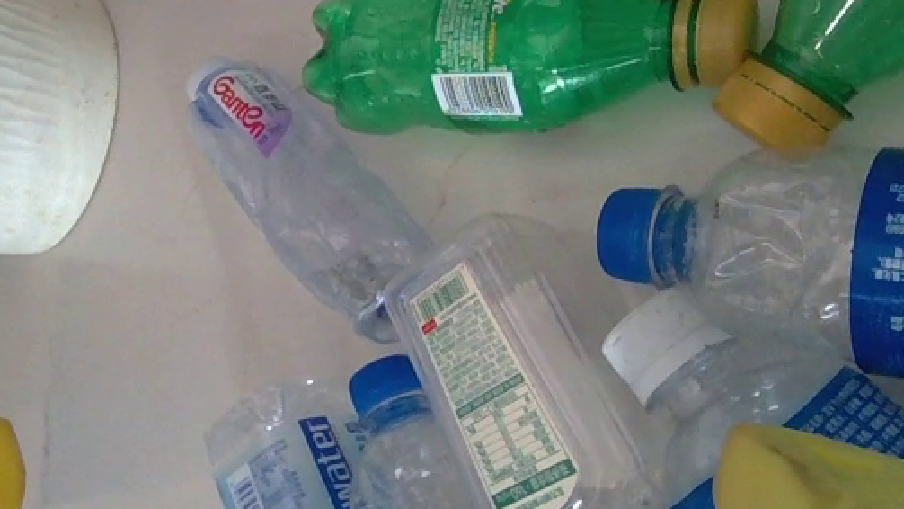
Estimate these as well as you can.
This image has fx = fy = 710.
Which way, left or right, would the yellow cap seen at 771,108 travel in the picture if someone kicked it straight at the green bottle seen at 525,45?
Left
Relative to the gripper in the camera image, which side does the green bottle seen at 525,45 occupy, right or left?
Right
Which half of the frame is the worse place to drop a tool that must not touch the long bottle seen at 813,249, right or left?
Right
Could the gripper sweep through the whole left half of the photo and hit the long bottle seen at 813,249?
No
